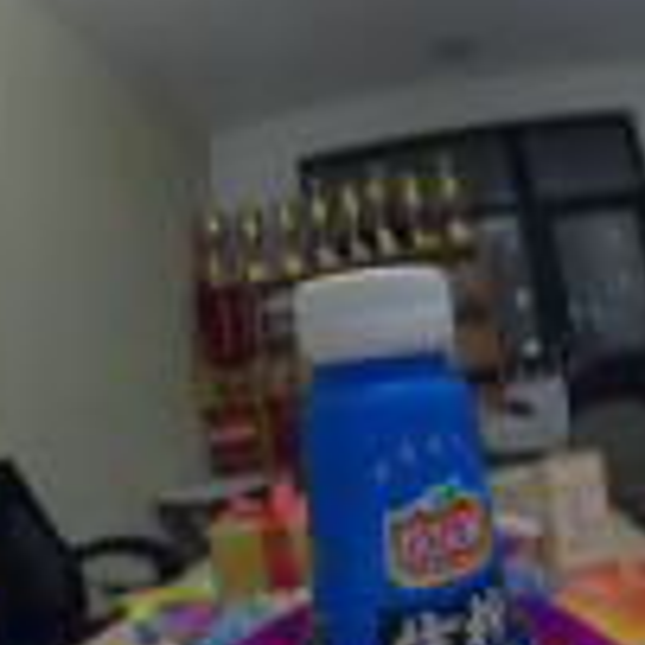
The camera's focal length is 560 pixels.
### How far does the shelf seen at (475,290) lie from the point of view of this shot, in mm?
approx. 3134 mm

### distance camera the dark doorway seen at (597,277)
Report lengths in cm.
approx. 318.5 cm

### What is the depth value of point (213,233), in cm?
approx. 346.6 cm

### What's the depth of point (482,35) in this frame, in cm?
approx. 286.4 cm

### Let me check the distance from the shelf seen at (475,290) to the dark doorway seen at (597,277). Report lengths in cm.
approx. 82.9 cm

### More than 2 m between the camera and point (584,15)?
yes

